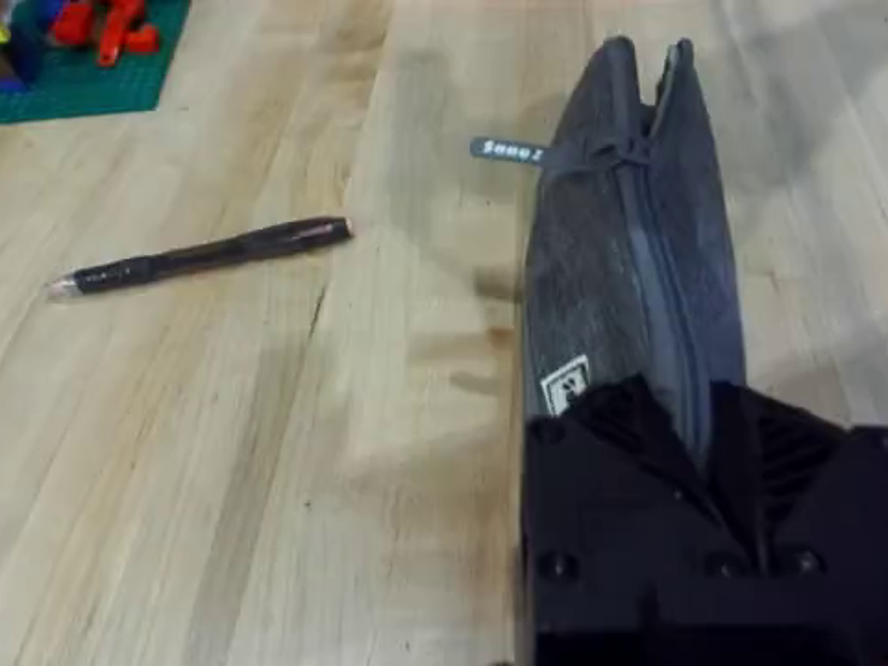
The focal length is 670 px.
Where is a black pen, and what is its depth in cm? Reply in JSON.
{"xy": [200, 258], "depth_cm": 32.3}
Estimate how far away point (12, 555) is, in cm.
24.7
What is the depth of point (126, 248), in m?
0.34
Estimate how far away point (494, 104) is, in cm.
39.8
